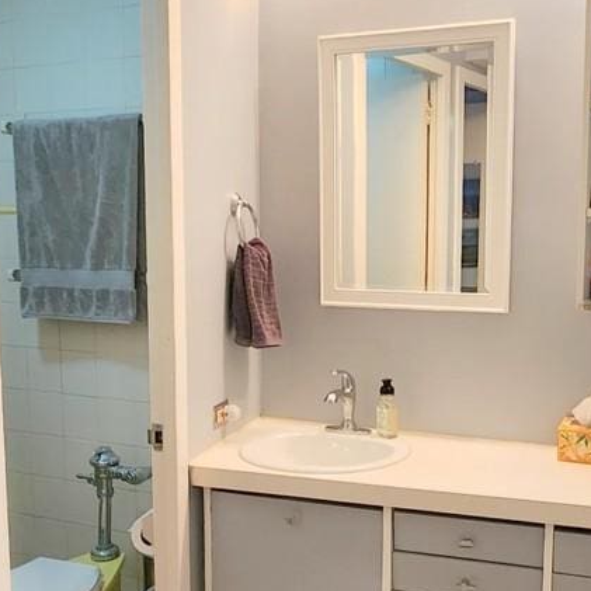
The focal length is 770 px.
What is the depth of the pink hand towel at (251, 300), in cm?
218.0
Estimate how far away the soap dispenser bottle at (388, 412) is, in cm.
228.3
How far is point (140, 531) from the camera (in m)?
2.201
